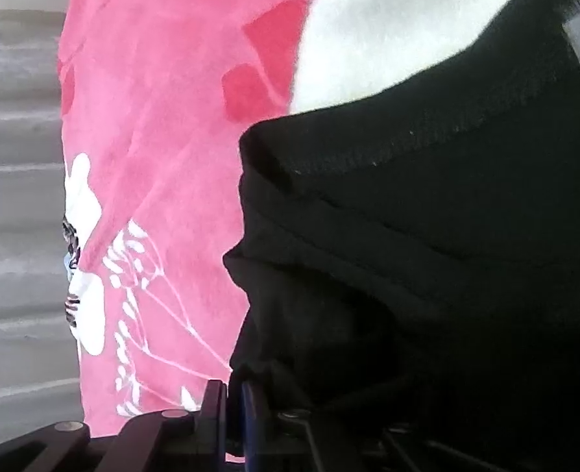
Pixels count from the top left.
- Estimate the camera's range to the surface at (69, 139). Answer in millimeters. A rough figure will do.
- approximately 408 mm
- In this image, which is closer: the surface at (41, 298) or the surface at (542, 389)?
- the surface at (542, 389)
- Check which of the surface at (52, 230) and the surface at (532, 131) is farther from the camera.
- the surface at (52, 230)
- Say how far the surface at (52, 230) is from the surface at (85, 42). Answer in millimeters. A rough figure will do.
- approximately 917 mm
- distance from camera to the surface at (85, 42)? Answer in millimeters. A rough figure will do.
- approximately 361 mm
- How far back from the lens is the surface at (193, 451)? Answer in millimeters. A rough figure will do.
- approximately 84 mm
